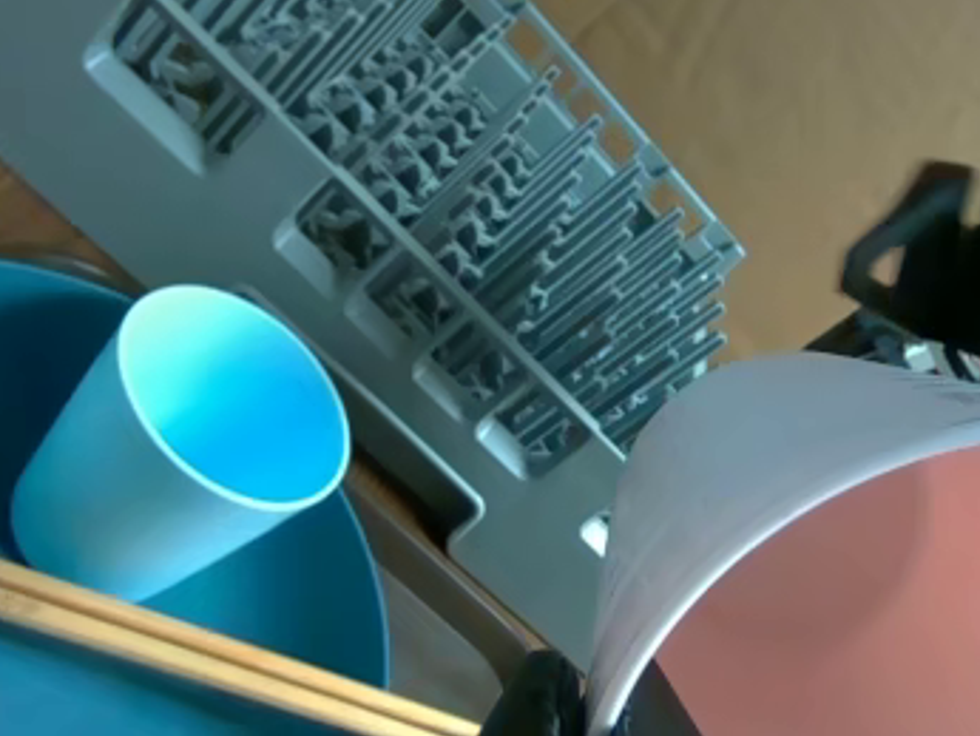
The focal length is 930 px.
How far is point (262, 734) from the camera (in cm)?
29.4
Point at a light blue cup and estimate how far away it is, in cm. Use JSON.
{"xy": [163, 453], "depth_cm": 23.5}
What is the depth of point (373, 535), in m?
0.397
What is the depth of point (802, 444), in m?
0.089
